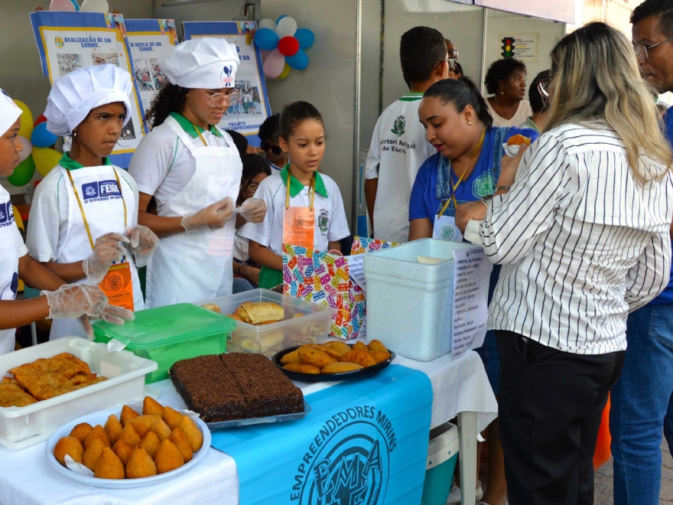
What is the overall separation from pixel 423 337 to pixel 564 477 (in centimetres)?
53

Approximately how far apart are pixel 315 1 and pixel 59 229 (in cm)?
437

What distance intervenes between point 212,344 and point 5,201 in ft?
2.33

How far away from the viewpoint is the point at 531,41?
7.46 meters

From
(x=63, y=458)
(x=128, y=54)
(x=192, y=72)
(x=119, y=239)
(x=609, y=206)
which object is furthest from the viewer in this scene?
(x=128, y=54)

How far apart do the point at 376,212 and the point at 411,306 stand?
1.74 meters

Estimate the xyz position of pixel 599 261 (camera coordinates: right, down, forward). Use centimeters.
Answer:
(65, 2, 180)

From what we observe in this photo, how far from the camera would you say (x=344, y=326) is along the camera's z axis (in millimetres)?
2310

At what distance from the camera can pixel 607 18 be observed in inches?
532

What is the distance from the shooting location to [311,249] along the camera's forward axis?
2.38m

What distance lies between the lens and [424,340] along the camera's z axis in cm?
212

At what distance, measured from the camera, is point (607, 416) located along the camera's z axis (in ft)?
10.8

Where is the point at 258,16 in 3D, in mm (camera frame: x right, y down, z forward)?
(-727, -2181, 6392)

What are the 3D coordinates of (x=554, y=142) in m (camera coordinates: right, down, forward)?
(0.53, -0.27, 1.75)

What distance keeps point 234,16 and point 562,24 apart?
12.2ft

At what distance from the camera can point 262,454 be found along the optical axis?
155 centimetres

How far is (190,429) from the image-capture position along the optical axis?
147 cm

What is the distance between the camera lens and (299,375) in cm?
188

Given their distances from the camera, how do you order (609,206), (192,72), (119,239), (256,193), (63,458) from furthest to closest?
(256,193) > (192,72) > (119,239) > (609,206) > (63,458)

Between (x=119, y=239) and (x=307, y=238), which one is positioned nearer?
(x=119, y=239)

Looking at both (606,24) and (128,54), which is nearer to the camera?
(606,24)

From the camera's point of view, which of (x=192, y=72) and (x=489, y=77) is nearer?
(x=192, y=72)

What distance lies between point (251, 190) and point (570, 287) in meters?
2.24
